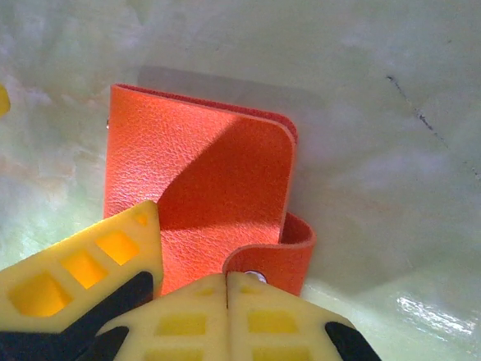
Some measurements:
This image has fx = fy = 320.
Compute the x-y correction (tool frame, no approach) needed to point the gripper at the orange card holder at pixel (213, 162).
Left: 0.004 m; up: 0.032 m
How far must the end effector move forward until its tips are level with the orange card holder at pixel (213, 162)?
0.020 m
